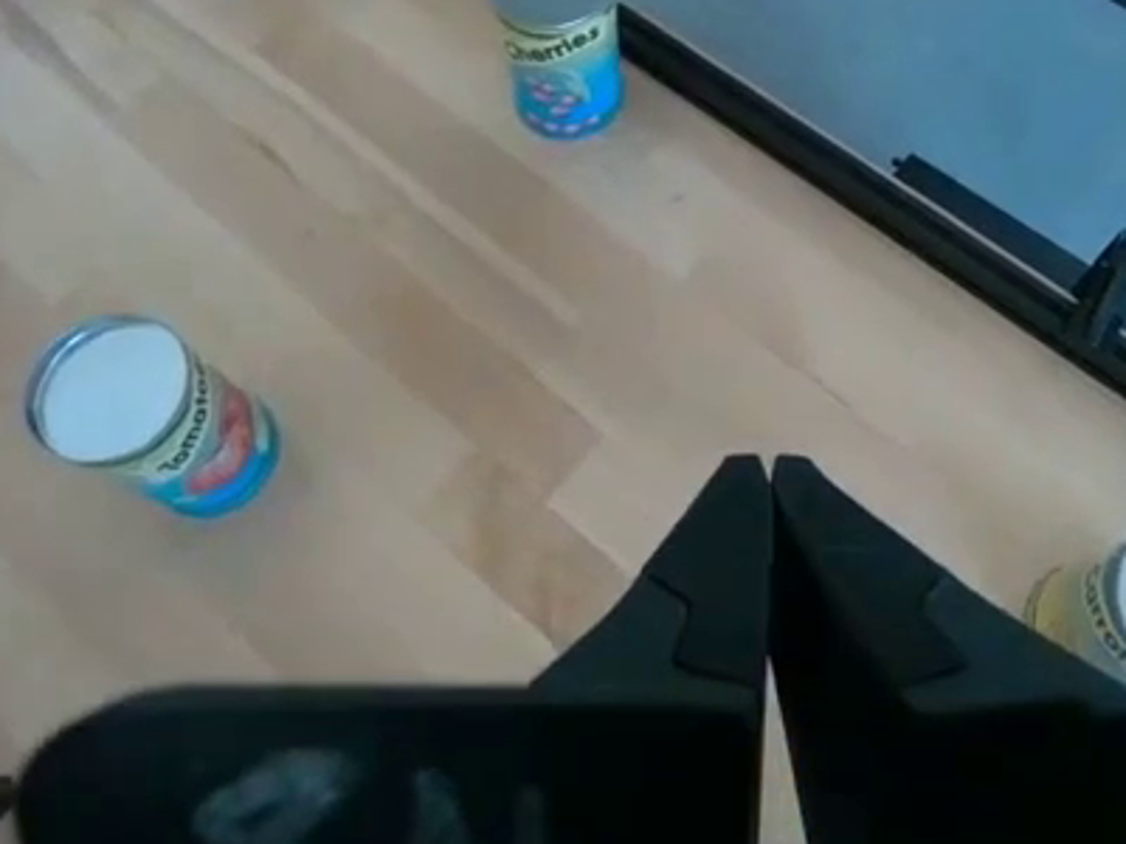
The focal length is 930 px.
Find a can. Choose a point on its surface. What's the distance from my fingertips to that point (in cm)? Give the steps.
Where the fingertips would meet: at (774, 508), depth ~ 10.9 cm
Can: at (139, 412), depth ~ 38.6 cm
Ahead = object depth - fingertip depth = 38.6 - 10.9 = 27.7 cm
Right of the fingertips ~ -24.0 cm
Down from the fingertips ~ 0.7 cm
Straight-line distance = sqrt(ahead**2 + right**2 + down**2) = sqrt(27.7**2 + (-24.0)**2 + 0.7**2) = 36.7 cm
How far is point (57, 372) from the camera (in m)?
0.393
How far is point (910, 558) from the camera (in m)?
0.080
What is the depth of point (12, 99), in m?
0.561
